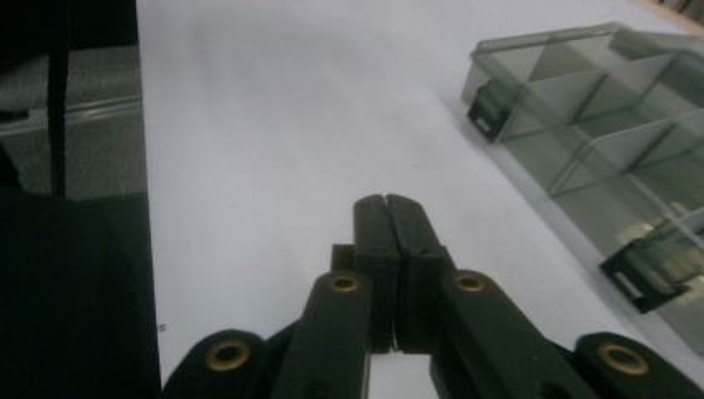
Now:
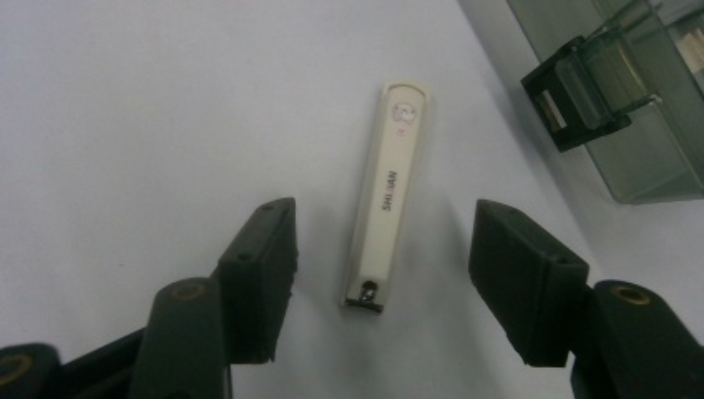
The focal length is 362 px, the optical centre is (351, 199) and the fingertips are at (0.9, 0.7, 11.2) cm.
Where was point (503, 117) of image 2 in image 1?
[592, 289]
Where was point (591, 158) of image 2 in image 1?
[665, 323]
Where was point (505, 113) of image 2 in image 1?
[592, 287]
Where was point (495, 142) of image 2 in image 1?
[590, 305]
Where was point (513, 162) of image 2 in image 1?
[608, 320]
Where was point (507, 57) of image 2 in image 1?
[582, 252]
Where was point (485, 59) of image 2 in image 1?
[569, 253]
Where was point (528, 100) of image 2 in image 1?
[606, 278]
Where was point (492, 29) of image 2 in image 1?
[566, 234]
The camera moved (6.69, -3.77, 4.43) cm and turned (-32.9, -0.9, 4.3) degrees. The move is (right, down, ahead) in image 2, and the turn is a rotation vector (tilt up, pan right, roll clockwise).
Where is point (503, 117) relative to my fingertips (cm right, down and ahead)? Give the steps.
Match in image 1: (592, 289)
Lens distortion: small
Corrected for the turn = (592, 289) rotated by (32.9, 0.9, -4.3) degrees = (609, 55)
Parallax in x = 609 - 503 = 106 px
Pixels from centre = 609 - 351 = 258 px
Depth = (focal length · move right - pixels from centre · move ahead) / parallax = (362 · 6.69 - 258 · 4.43) / 106 = (2421.78 - 1142.94) / 106 = 1278.84 / 106 = 12.1 cm
Right of the camera = (x - centre x) · depth / focal length = (503 - 351) · 12.1 / 362 = 5.1 cm
Down from the camera = (y - centre y) · depth / focal length = (117 - 199) · 12.1 / 362 = -2.7 cm
From the fingertips = (right, down, depth) - fingertips = (5.1, -2.7, 12.1) - (0.9, 0.7, 11.2) = (4.2, -3.4, 0.9) cm
Is that point where the fingertips would close? no
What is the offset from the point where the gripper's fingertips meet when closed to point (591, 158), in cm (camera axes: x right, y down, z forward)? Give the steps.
Match in image 1: (665, 323)
Lens distortion: small
Corrected for the turn = (665, 323) rotated by (32.9, 0.9, -4.3) degrees = (673, 85)
Parallax in x = 673 - 591 = 82 px
Pixels from centre = 673 - 351 = 322 px
Depth = (focal length · move right - pixels from centre · move ahead) / parallax = (362 · 6.69 - 322 · 4.43) / 82 = (2421.78 - 1426.46) / 82 = 995.32 / 82 = 12.1 cm
Right of the camera = (x - centre x) · depth / focal length = (591 - 351) · 12.1 / 362 = 8.0 cm
Down from the camera = (y - centre y) · depth / focal length = (158 - 199) · 12.1 / 362 = -1.4 cm
From the fingertips = (right, down, depth) - fingertips = (8.0, -1.4, 12.1) - (0.9, 0.7, 11.2) = (7.1, -2.1, 0.9) cm
Is that point where the fingertips would close? no
